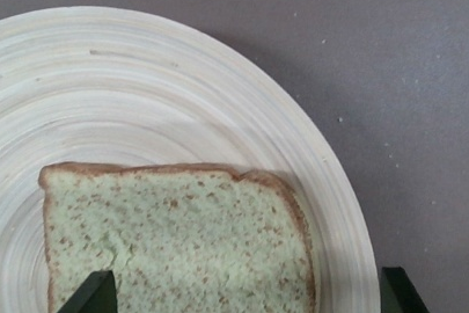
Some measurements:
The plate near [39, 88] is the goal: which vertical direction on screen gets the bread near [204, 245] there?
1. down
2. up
2. up

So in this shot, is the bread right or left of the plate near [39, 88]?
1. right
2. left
1. right

